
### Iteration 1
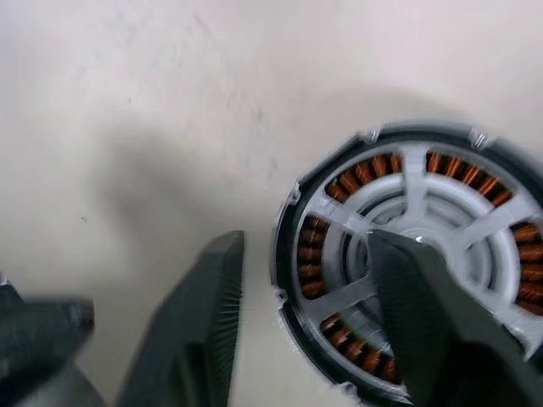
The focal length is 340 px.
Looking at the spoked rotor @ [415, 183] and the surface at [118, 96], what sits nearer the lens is the spoked rotor @ [415, 183].
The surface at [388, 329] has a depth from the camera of 0.082 m.

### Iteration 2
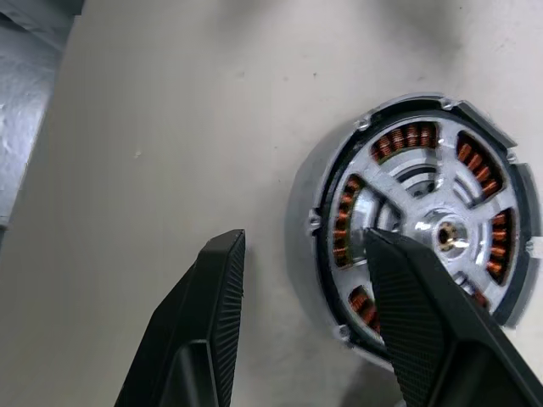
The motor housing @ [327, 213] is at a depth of 0.105 m.

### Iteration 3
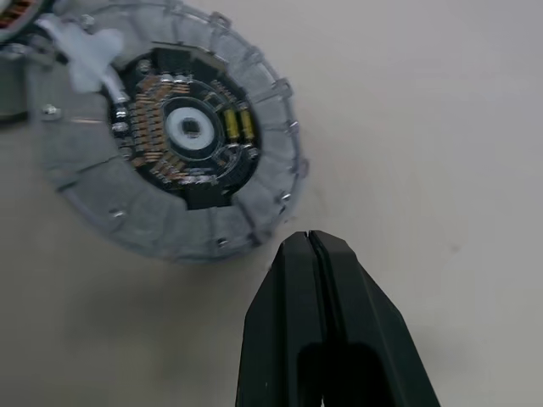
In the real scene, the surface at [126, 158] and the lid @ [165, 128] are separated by 0.016 m, point to point.
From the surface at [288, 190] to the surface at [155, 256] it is 0.047 m.
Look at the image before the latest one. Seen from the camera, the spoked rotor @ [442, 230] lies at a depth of 0.108 m.

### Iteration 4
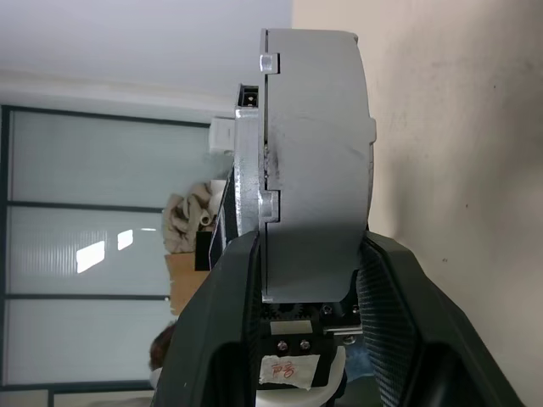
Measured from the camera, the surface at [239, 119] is 0.092 m away.
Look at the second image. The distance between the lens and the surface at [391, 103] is 0.116 m.
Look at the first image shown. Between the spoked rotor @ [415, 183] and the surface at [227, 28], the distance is 0.120 m.
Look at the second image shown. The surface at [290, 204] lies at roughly 0.120 m from the camera.
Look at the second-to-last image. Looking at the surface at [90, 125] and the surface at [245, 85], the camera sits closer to the surface at [90, 125].
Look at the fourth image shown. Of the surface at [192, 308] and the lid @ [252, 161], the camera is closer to the surface at [192, 308].
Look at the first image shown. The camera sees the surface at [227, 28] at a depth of 0.163 m.
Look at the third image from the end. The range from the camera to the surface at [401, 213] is 0.107 m.
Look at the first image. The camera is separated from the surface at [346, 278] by 0.104 m.
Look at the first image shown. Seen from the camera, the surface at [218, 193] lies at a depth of 0.151 m.
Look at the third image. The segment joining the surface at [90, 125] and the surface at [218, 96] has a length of 0.042 m.
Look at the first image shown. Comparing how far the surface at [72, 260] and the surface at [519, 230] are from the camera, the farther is the surface at [72, 260].
